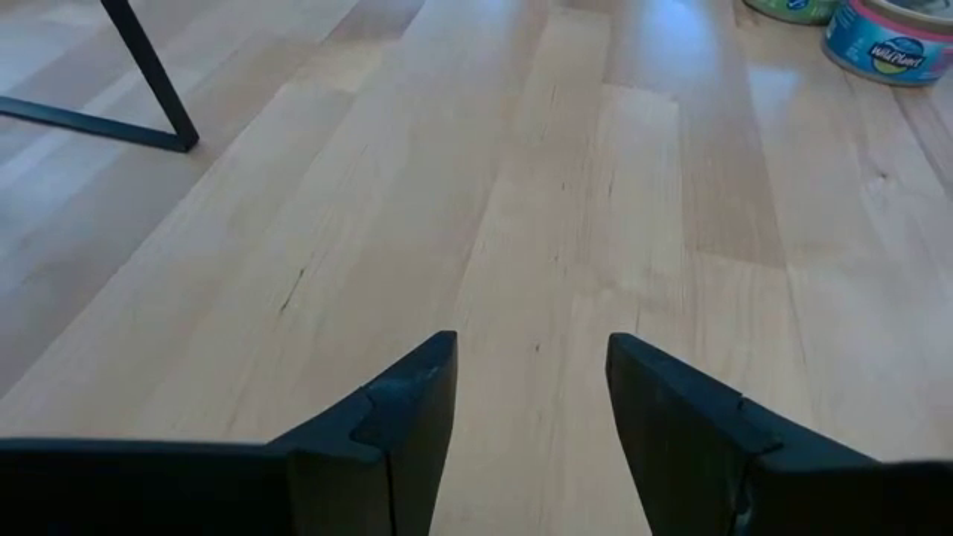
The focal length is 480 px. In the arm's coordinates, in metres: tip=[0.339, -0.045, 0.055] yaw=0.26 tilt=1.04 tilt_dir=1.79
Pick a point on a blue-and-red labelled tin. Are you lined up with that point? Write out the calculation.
Blue-and-red labelled tin: pixel (888, 42)
Spot straight below the gripper: (499, 454)
Offset right in the picture ≈ 0.246 m
Offset up in the picture ≈ 0.245 m
Picture right, in the arm's axes = (cos(yaw), sin(yaw)) = (cos(0.26), sin(0.26)) = (0.966, 0.257)
Picture up, in the arm's axes = (-sin(yaw), cos(yaw)) = (-0.257, 0.966)
Move = offset right × picture right + offset up × picture up = 0.246 × (0.966, 0.257) + 0.245 × (-0.257, 0.966) = (0.175, 0.300) m
Goal = tip + move = (0.339, -0.045) + (0.175, 0.300) = (0.514, 0.255) m
Length of the move = √(0.175² + 0.300²) = 0.347 m
Lined up (within 0.02 m)? 0.347 ≥ 0.02, so no
